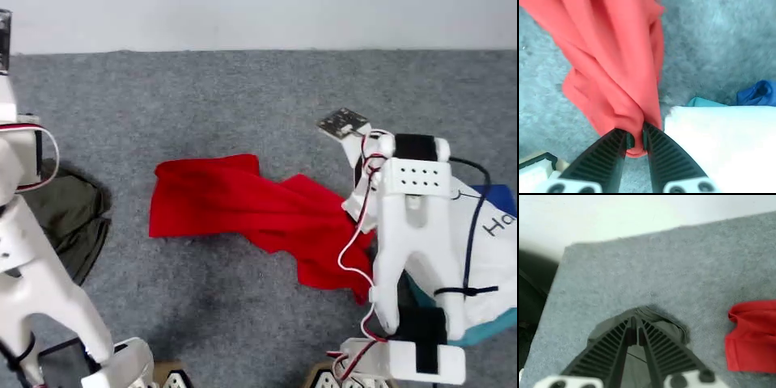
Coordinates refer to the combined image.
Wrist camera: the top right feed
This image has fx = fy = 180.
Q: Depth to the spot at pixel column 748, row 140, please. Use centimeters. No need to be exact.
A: 15 centimeters
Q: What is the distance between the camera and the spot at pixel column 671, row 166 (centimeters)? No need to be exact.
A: 9 centimeters
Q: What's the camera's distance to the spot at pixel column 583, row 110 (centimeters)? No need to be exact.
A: 20 centimeters
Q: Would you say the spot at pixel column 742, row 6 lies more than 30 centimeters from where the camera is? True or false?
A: False
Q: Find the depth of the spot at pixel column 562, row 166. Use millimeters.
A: 246 millimeters
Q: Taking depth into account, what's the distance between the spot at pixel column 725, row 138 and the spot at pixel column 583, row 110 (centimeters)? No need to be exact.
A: 15 centimeters
